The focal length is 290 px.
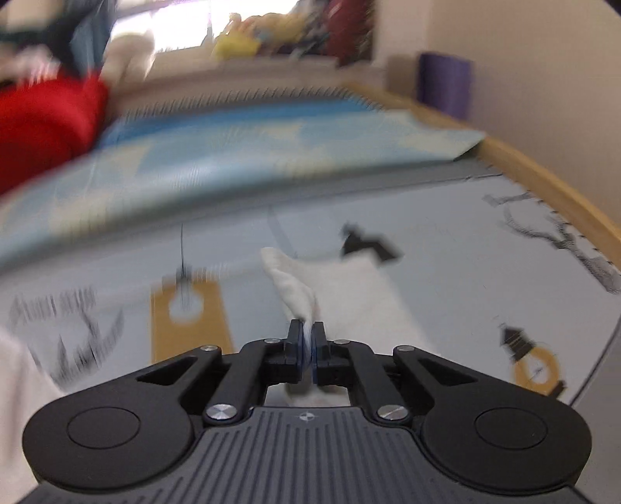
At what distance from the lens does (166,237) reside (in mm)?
261

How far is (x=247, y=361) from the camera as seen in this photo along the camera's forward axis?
8.2cm

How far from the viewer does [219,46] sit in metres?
0.76

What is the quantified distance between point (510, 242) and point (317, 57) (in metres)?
0.97

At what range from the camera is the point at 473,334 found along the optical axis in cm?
17.5

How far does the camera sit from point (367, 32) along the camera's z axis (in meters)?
0.81

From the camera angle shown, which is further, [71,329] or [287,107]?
[287,107]

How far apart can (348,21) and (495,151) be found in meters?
0.77

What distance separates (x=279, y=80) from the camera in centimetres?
87.4

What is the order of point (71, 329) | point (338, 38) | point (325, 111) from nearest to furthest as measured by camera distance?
point (71, 329)
point (325, 111)
point (338, 38)

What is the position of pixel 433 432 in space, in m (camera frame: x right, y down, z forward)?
(0.026, 0.035, 0.048)

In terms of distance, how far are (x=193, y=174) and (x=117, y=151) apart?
25.2 centimetres

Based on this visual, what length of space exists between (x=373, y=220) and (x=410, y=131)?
1.154 ft

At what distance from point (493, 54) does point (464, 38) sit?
147 millimetres

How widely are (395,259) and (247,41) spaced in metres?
0.97

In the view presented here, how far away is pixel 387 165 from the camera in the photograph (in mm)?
396

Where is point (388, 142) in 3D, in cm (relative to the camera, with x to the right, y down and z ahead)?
(13.8, -20.2, 45.6)

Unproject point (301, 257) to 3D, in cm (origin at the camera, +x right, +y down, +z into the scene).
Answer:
(-0.5, -0.2, 23.9)

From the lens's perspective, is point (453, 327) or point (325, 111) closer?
point (453, 327)

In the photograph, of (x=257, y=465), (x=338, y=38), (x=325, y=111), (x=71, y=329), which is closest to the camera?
(x=257, y=465)

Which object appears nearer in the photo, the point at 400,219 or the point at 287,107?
the point at 400,219

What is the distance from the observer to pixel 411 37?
0.84m

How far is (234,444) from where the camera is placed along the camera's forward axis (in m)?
0.05
